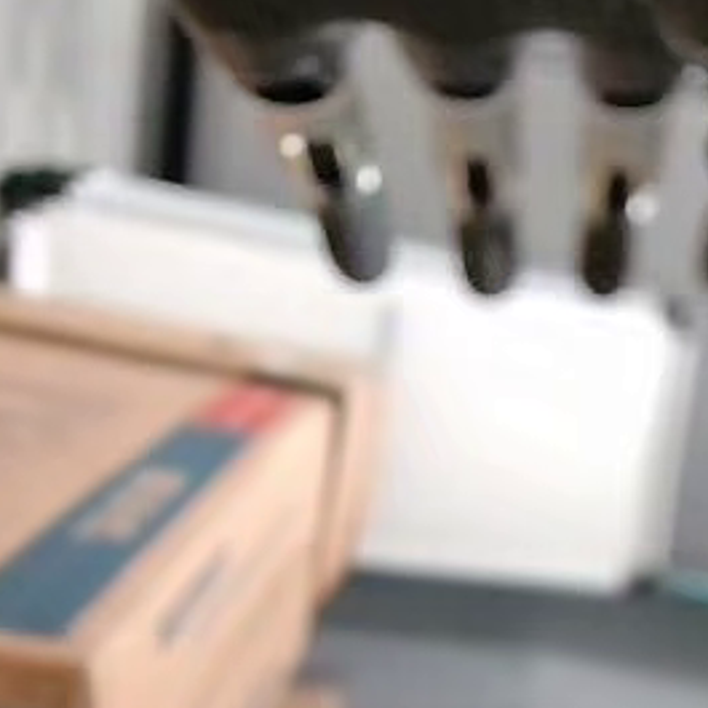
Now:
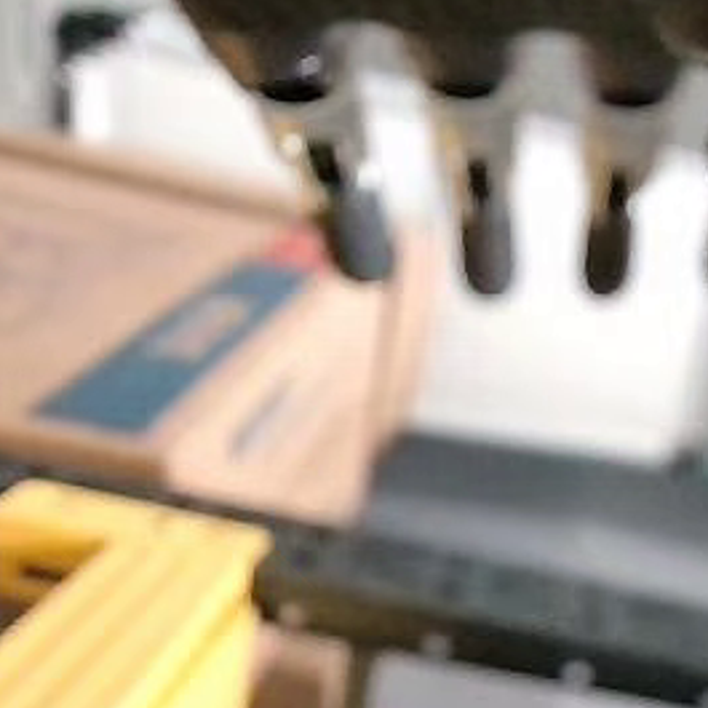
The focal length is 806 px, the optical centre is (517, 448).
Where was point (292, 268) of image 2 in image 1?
[233, 428]
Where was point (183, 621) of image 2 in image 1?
out of view
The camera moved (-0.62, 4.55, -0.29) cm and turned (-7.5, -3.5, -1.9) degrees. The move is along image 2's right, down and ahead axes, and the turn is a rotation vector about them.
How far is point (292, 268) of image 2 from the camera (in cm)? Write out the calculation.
Same point in image 1: (233, 428)
Lens distortion: small
With the camera's turn undone = (233, 428) rotated by (7.5, 3.5, 1.9) degrees = (287, 314)
Disparity in y = 314 − 268 = 46 px
Pixels from centre = 314 − 448 = -134 px
Depth = (focal length × move down − pixels from centre × move ahead) / disparity = (806 × 4.55 − (-134) × (-0.29)) / 46 = (3667.3 − 38.86) / 46 = 3628.44 / 46 = 78.9 cm
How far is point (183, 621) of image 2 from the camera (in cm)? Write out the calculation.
Same point in image 1: out of view, so can't triangulate
Estimated depth ≈ 26.8 cm
